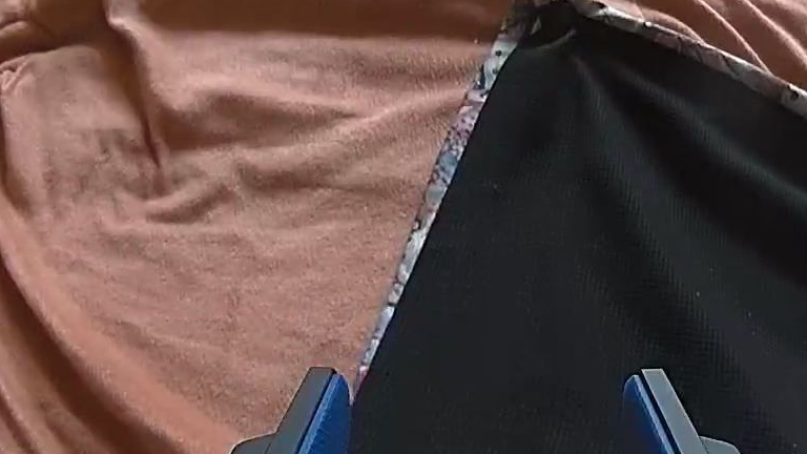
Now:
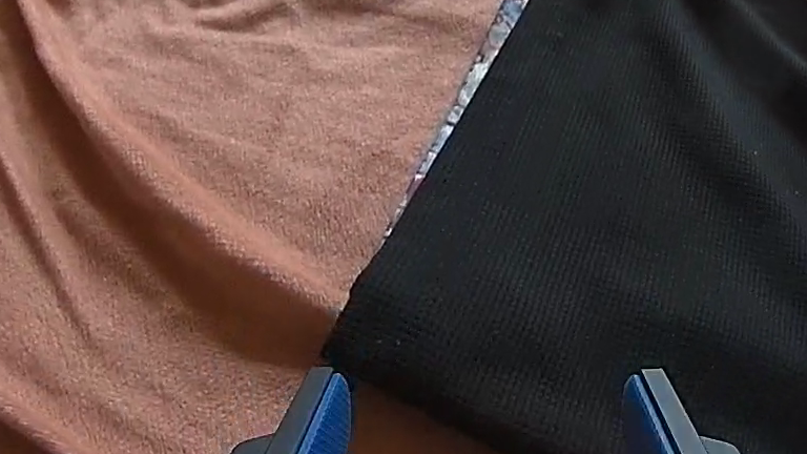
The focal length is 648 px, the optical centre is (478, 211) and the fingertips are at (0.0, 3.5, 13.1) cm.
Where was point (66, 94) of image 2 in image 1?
[36, 309]
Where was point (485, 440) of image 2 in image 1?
out of view
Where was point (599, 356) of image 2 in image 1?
out of view
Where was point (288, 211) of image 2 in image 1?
[249, 410]
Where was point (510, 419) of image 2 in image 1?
out of view
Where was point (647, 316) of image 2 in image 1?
out of view
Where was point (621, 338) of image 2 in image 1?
out of view
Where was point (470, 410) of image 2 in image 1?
out of view
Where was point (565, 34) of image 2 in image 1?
[502, 183]
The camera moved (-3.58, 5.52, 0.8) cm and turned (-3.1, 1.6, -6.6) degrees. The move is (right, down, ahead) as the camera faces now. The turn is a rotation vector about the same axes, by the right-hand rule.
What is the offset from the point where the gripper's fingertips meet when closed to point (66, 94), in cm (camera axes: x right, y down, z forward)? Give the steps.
In image 1: (36, 309)
Lens distortion: too large to triangulate
Estimated depth ~ 21.9 cm
Right of the camera ~ -16.6 cm
Down from the camera ~ -4.7 cm
Offset = (right, down, depth) - fingertips = (-16.6, -4.7, 21.9) - (0.0, 3.5, 13.1) = (-16.6, -8.2, 8.8) cm
If I closed now, would that point be between the fingertips? no
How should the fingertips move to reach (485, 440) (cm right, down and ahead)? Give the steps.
In image 1: out of view, so can't triangulate
Estimated depth ~ 19.1 cm
Right of the camera ~ 0.2 cm
Down from the camera ~ 7.1 cm
Offset = (right, down, depth) - fingertips = (0.2, 7.1, 19.1) - (0.0, 3.5, 13.1) = (0.2, 3.6, 6.0) cm
If I closed now, would that point be between the fingertips? no
